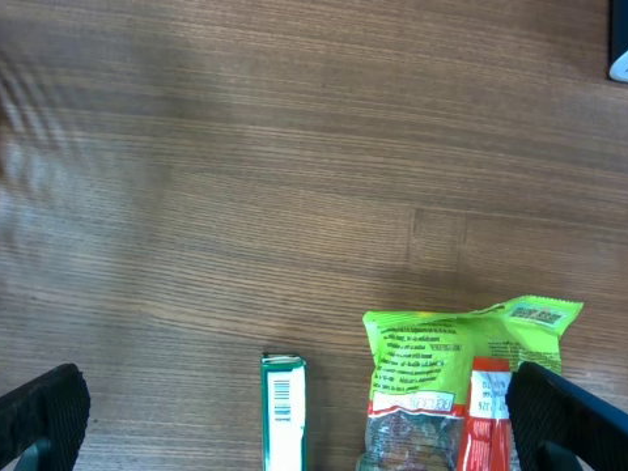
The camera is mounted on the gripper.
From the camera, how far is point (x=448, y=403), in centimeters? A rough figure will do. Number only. 24
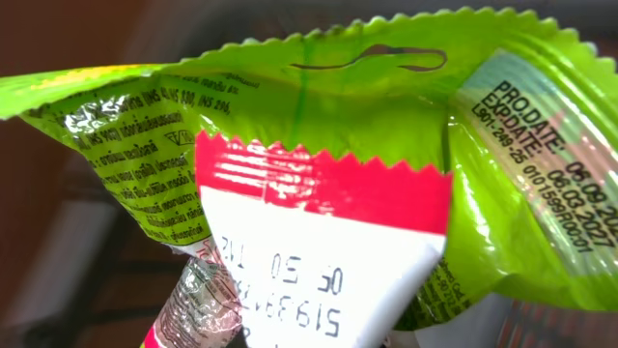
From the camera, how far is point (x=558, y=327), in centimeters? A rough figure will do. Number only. 29
